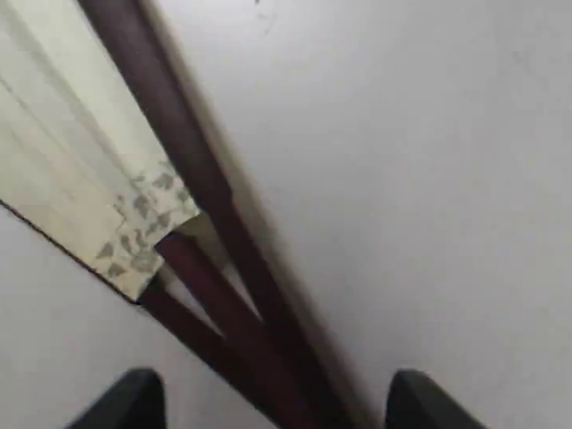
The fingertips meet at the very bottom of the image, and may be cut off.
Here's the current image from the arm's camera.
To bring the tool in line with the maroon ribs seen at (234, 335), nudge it left.
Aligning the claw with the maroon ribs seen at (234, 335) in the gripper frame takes 1 centimeter to the left and 4 centimeters down.
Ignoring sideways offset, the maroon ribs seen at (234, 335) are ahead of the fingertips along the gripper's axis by 12 centimeters.
